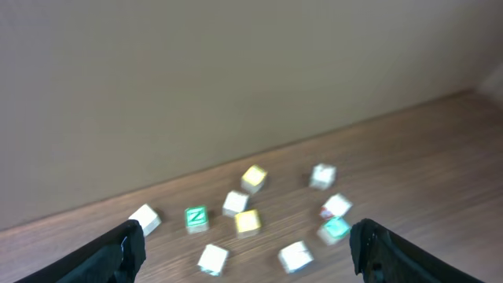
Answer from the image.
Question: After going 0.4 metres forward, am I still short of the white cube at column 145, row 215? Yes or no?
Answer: no

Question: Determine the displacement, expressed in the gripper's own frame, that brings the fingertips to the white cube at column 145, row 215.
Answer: 162 millimetres to the left, 199 millimetres down, 228 millimetres forward

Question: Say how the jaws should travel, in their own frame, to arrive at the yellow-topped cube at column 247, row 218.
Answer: 7 millimetres to the left, 209 millimetres down, 232 millimetres forward

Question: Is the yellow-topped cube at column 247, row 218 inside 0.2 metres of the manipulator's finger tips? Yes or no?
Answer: no

